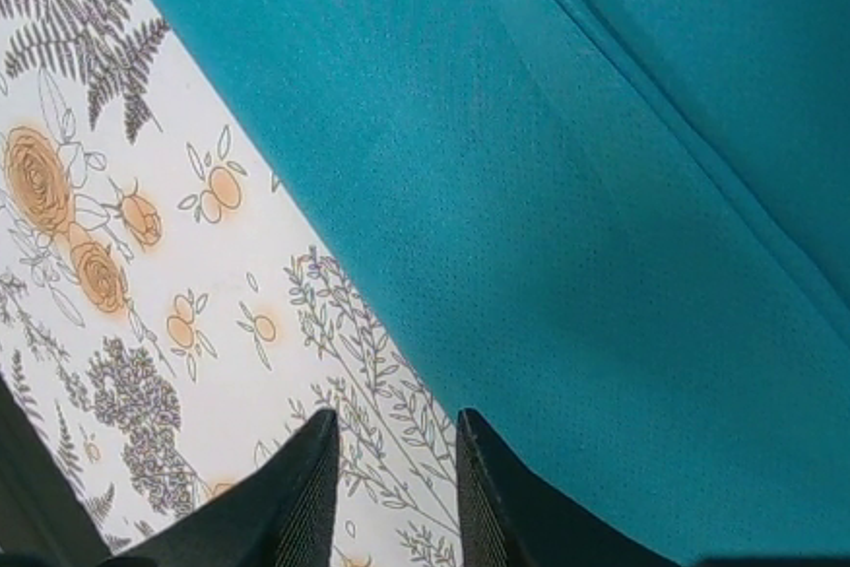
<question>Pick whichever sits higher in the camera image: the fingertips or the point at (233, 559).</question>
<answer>the fingertips</answer>
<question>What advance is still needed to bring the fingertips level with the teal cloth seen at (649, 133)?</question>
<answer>1.5 inches</answer>
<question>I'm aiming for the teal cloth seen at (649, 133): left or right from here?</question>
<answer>right</answer>
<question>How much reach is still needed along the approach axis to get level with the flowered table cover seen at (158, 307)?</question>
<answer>3.5 inches</answer>
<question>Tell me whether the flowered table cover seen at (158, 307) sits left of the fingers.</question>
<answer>yes</answer>
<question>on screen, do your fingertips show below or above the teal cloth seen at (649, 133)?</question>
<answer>below</answer>
